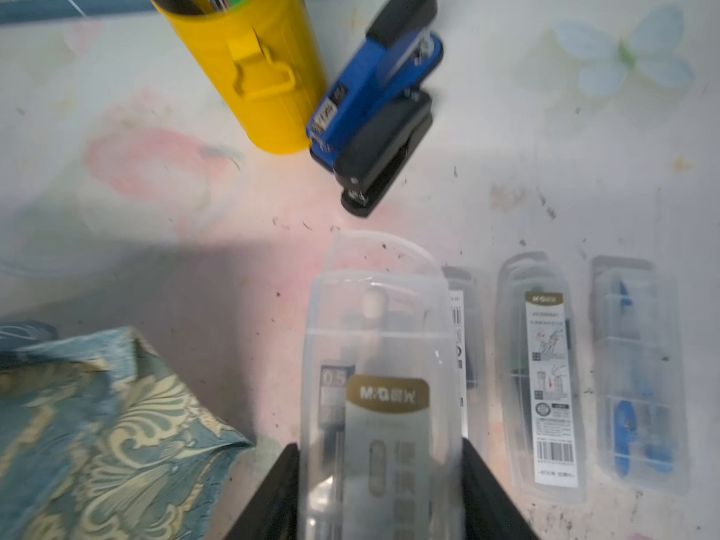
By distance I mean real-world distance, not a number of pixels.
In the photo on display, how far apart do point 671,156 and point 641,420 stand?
0.191 meters

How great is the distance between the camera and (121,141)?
32.9 cm

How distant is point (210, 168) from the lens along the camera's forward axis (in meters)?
0.298

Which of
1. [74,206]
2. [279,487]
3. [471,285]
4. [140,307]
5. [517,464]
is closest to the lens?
[279,487]

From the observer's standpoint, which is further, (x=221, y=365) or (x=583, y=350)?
(x=221, y=365)

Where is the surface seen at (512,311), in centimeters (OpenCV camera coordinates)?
(11.1, 2.8, 21.6)

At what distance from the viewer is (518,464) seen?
0.606ft

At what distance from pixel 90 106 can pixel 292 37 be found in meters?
0.301

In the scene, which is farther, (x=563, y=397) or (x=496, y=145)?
(x=496, y=145)

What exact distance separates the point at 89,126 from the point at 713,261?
0.580 meters

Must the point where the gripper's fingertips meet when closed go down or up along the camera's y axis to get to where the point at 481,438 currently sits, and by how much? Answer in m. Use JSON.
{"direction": "down", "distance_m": 0.053}

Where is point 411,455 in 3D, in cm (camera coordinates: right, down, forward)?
(1.1, 3.8, 6.5)

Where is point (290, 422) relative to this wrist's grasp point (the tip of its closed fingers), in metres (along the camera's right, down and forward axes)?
(-0.054, 0.051, 0.127)

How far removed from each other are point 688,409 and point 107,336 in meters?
0.332

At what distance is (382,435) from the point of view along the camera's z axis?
66mm

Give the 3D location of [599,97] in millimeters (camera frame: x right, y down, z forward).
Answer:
(204, -137, 256)

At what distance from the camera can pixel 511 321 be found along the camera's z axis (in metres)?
0.215

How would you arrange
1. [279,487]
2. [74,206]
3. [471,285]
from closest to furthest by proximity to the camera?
[279,487] → [471,285] → [74,206]

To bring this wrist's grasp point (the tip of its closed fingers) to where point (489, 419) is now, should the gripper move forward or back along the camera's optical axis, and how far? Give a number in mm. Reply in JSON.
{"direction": "forward", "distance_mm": 108}

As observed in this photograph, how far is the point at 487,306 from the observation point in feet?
0.728

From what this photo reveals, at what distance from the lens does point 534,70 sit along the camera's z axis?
0.893 ft

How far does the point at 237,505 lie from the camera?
0.212 meters

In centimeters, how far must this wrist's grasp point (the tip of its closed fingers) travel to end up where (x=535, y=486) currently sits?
14.8

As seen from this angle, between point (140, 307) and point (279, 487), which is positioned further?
point (140, 307)

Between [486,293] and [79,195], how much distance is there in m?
0.399

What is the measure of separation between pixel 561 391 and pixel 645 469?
65 millimetres

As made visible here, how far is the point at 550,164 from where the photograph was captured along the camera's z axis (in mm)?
246
